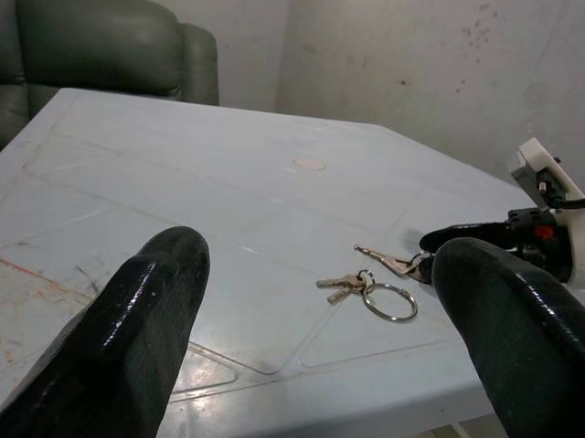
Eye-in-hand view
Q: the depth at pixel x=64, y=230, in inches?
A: 11.3 inches
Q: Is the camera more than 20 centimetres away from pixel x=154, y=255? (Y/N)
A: N
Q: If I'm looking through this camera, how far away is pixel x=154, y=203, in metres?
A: 0.354 metres
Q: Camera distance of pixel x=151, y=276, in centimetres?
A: 7.1 centimetres
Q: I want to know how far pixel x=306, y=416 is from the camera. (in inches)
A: 7.2 inches
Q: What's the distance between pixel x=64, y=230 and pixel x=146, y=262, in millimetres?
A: 259 millimetres
